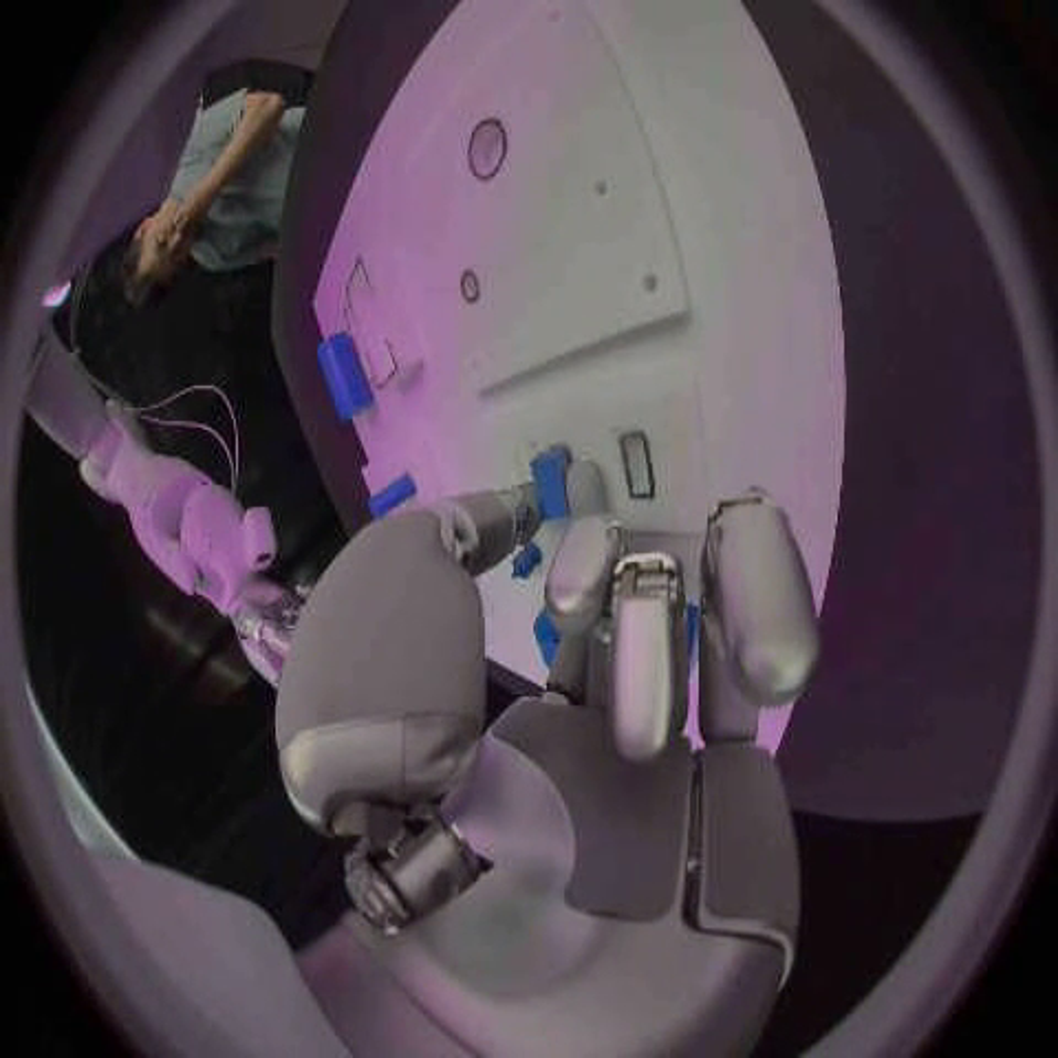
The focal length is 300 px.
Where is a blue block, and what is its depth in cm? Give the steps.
Position in the image: (340, 362)
Endpoints: (330, 336), (358, 413)
Apparent size = sqrt((358 - 330)^2 + (413 - 336)^2) = 82 px
Physical size ≈ 6.0 cm
Distance = focal length * physical size / apparent size = 300 * 6.0 / 82 = 22.0 cm
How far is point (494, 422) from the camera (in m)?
0.16
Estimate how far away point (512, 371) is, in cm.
13.2
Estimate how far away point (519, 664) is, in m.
0.31
